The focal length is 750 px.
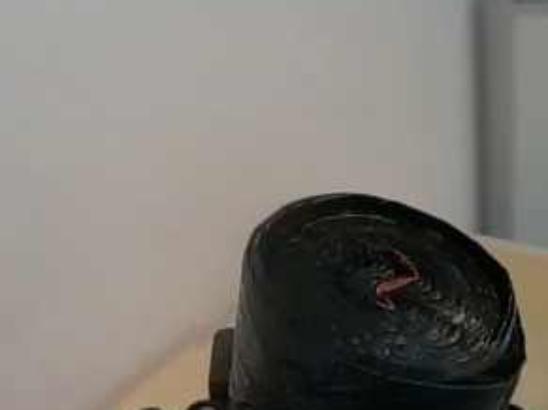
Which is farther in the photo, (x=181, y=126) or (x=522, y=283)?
(x=522, y=283)

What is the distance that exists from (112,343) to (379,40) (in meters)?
0.369

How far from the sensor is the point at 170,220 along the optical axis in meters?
0.533

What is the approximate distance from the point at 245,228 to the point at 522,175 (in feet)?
1.389

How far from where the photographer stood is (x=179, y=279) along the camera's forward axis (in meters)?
0.547

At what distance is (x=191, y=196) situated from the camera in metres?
0.545

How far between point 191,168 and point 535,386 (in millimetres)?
302

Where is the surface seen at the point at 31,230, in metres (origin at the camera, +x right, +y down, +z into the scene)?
(-0.144, 0.016, 0.450)

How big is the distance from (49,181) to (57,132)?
0.029m

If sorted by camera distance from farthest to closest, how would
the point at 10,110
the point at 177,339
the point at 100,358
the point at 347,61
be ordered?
the point at 347,61
the point at 177,339
the point at 100,358
the point at 10,110

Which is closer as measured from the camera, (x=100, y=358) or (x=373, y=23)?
(x=100, y=358)

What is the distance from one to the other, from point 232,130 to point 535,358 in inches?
11.56

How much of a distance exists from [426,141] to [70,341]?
452 millimetres

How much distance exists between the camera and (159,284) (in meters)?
0.533

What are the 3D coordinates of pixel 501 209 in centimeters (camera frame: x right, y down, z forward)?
(28.0, 0.6, 90.6)

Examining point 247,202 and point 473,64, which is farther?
point 473,64

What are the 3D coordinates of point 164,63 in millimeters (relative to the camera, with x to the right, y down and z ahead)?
(-71, -92, 508)

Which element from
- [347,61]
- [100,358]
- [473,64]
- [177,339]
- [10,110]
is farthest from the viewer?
[473,64]

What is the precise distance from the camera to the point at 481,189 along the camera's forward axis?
2.991 feet

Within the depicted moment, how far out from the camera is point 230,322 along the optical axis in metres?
0.596

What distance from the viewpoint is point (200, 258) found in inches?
22.09

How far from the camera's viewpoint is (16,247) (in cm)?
44.4

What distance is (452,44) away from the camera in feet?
2.626
